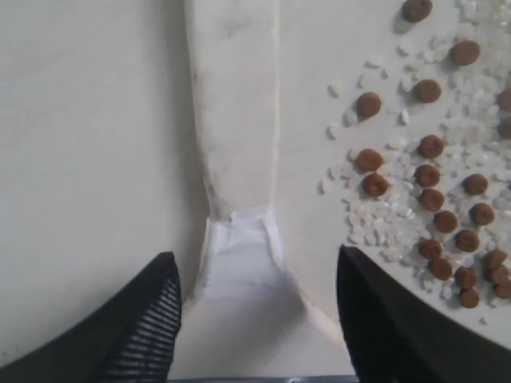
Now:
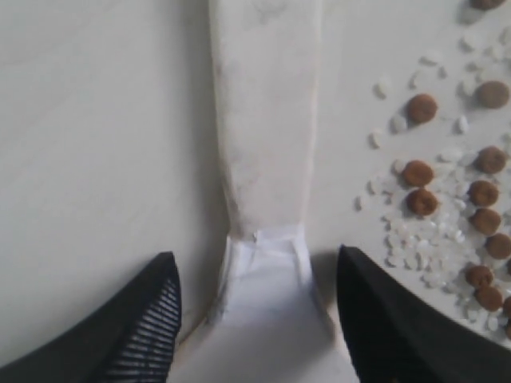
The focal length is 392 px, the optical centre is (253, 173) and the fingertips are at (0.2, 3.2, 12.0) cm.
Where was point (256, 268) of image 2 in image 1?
[233, 245]
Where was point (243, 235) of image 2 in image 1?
[220, 216]
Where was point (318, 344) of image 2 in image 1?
[291, 314]
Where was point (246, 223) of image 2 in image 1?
[222, 205]
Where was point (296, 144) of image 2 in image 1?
[262, 135]
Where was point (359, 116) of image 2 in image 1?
[317, 113]
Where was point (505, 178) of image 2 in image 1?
[445, 161]
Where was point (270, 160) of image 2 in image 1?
[241, 150]
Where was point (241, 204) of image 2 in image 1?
[218, 189]
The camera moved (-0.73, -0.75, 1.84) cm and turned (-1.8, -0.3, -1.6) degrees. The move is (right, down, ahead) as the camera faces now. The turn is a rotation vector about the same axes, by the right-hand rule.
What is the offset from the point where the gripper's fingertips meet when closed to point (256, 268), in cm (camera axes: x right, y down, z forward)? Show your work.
Same point in image 1: (233, 245)
Lens distortion: small
Without the rotation = (233, 245) rotated by (1.8, 0.3, 1.6) degrees = (233, 232)
Parallax in y = 232 - 268 = -36 px
Pixels from centre = 232 - 173 = 59 px
Depth = (focal length × move down - pixels from centre × move ahead) / parallax = (392 × (-0.75) - 59 × 1.84) / (-36) = (-294 - 108.56) / (-36) = -402.56 / (-36) = 11.2 cm
Right of the camera = (x - centre x) × depth / focal length = (256 - 253) × 11.2 / 392 = 0.1 cm
Down from the camera = (y - centre y) × depth / focal length = (268 - 173) × 11.2 / 392 = 2.7 cm
Offset = (right, down, depth) - fingertips = (0.1, 2.7, 11.2) - (0.2, 3.2, 12.0) = (-0.1, -0.5, -0.8) cm
Would closing now pinch that exact spot? yes
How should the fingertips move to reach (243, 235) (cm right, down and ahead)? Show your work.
Same point in image 1: (220, 216)
Lens distortion: small
Without the rotation = (220, 216) rotated by (1.8, 0.3, 1.6) degrees = (221, 203)
Parallax in y = 203 - 235 = -32 px
Pixels from centre = 203 - 173 = 30 px
Depth = (focal length × move down - pixels from centre × move ahead) / parallax = (392 × (-0.75) - 30 × 1.84) / (-32) = (-294 - 55.2) / (-32) = -349.2 / (-32) = 10.9 cm
Right of the camera = (x - centre x) × depth / focal length = (243 - 253) × 10.9 / 392 = -0.3 cm
Down from the camera = (y - centre y) × depth / focal length = (235 - 173) × 10.9 / 392 = 1.7 cm
Offset = (right, down, depth) - fingertips = (-0.3, 1.7, 10.9) - (0.2, 3.2, 12.0) = (-0.5, -1.5, -1.1) cm
Would closing now pinch that exact spot? maybe
